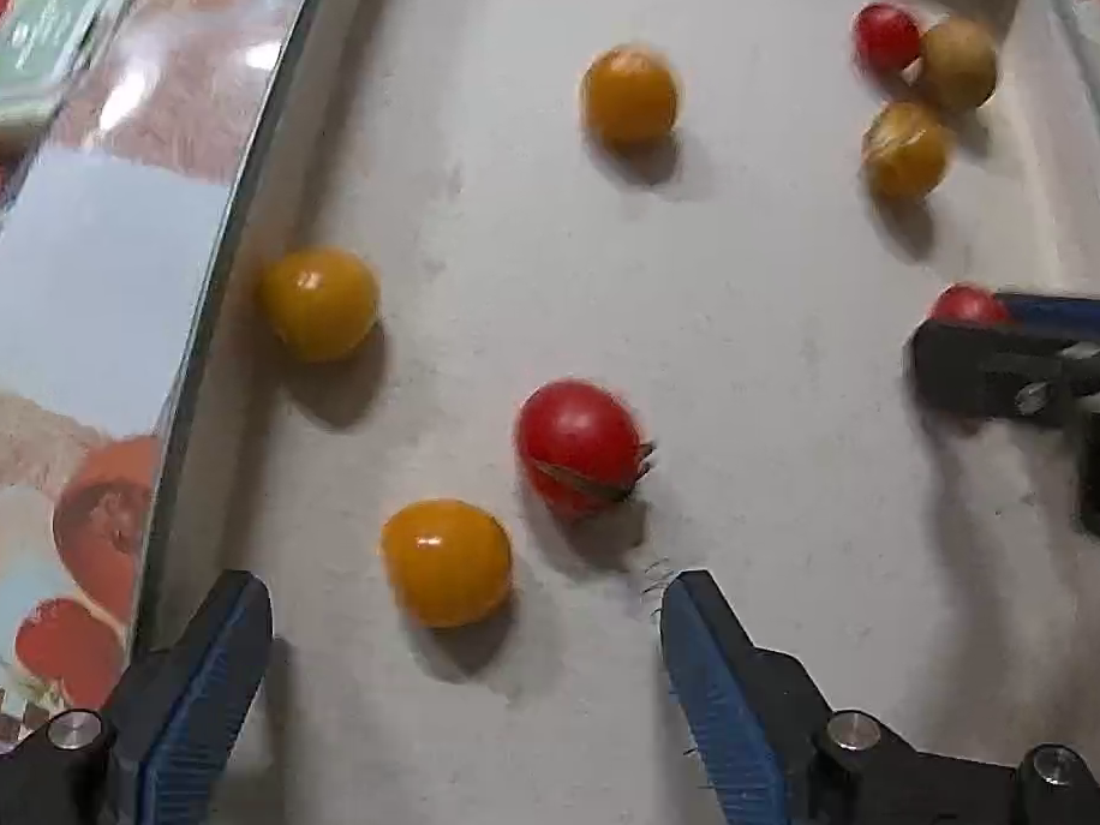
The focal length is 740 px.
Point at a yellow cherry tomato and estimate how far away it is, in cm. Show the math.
Pixel: (447, 554)
Endpoints: (430, 500), (469, 624)
Span in the image = √((469 − 430)² + (624 − 500)²) = 130 px
True span ≈ 2.2 cm
Depth = focal length × true span ÷ span in the image = 740 × 2.2 ÷ 130 = 12.5 cm
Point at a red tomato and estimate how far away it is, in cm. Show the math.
Pixel: (580, 450)
Endpoints: (528, 398), (626, 496)
Span in the image = √((626 − 528)² + (496 − 398)²) = 139 px
True span ≈ 2.3 cm
Depth = focal length × true span ÷ span in the image = 740 × 2.3 ÷ 139 = 12.2 cm
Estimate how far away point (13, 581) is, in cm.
13.4
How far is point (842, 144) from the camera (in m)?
0.163
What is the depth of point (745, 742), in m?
0.077
